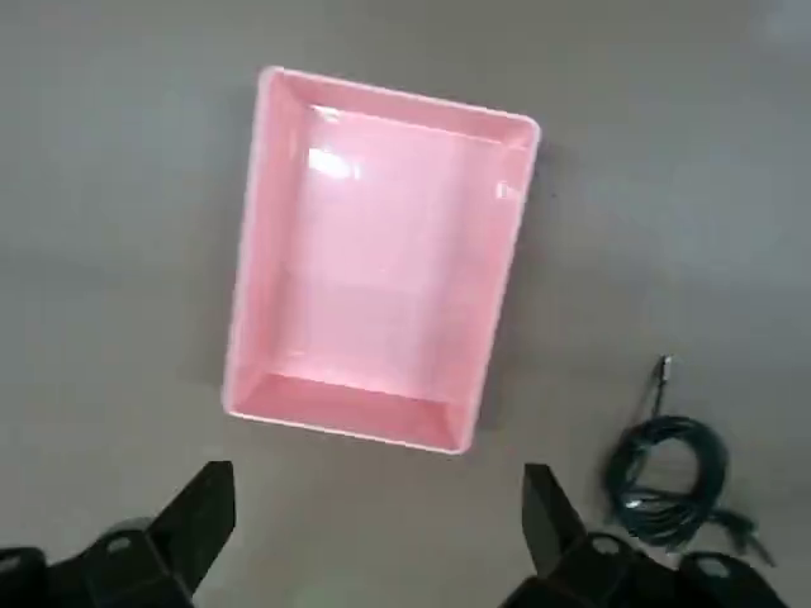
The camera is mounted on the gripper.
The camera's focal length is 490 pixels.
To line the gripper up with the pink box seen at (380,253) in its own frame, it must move 0.06 m up.
